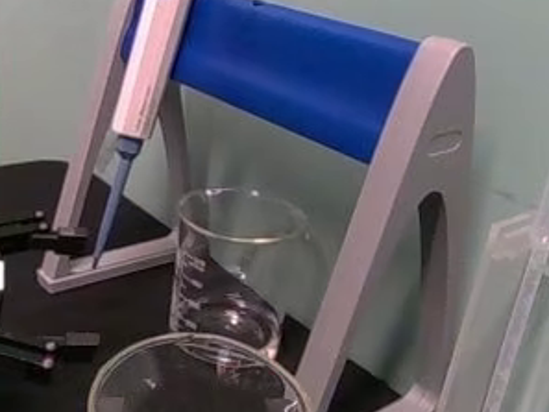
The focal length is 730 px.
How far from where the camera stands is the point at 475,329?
16.48 inches

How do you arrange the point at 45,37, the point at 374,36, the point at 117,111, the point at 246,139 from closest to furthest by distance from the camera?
the point at 374,36
the point at 117,111
the point at 246,139
the point at 45,37

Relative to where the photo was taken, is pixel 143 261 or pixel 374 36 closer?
pixel 374 36

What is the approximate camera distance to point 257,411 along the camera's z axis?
17.2 centimetres

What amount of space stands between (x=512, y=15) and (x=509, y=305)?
0.167 meters

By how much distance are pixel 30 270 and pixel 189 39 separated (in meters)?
0.266

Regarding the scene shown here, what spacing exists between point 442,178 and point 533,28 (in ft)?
0.350

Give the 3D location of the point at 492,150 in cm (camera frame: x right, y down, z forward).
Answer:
(13.1, -3.4, 47.2)

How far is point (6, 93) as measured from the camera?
1.015 m

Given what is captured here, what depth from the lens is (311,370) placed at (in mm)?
417

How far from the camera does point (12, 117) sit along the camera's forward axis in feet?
3.343

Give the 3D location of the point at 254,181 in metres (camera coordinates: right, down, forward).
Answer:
(-0.020, -0.021, 0.646)

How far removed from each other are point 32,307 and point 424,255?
0.314 m

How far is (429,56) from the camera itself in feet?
1.241

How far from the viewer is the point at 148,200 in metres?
0.777

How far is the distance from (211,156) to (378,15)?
228 millimetres

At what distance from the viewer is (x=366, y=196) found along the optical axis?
0.396 meters

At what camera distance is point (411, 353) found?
55.0cm

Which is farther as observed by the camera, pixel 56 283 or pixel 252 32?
pixel 56 283

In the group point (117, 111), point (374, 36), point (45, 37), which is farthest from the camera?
point (45, 37)

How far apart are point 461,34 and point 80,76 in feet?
1.675

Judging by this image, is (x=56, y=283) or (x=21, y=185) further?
(x=21, y=185)

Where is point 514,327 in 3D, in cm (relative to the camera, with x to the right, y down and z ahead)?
(12.8, 6.6, 42.1)
